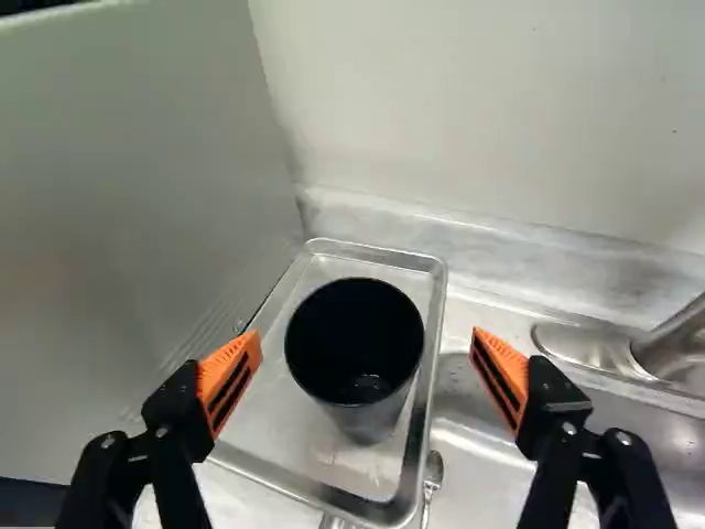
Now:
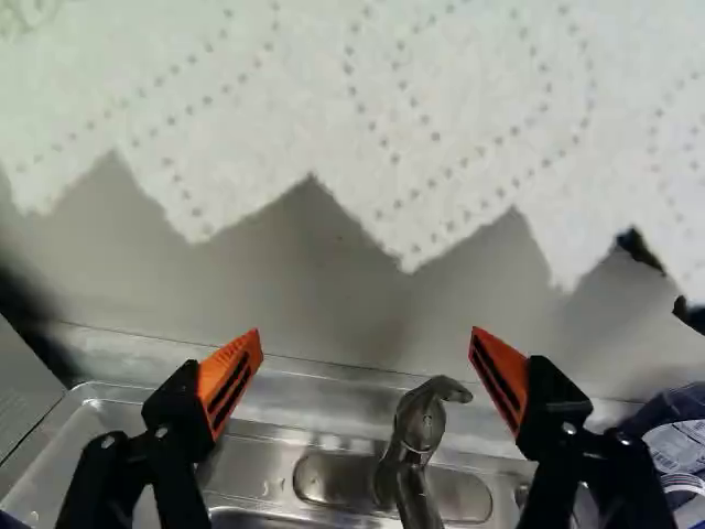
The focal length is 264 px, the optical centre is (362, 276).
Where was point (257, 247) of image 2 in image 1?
[583, 52]
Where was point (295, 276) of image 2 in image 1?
[612, 97]
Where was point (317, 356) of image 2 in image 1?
[566, 222]
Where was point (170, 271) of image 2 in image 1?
[444, 102]
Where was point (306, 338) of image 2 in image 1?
[568, 196]
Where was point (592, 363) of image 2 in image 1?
out of view
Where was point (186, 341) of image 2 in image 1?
[415, 200]
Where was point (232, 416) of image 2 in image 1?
[450, 280]
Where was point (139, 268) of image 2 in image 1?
[408, 101]
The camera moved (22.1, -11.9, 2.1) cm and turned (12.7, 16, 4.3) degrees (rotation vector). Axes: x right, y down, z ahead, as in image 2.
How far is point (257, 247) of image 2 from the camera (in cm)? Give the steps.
Match in image 1: (583, 52)
Lens distortion: too large to triangulate
Estimated depth ≈ 28.4 cm
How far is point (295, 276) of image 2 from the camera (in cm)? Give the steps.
Match in image 1: (612, 97)
Lens distortion: too large to triangulate
Estimated depth ≈ 30.2 cm
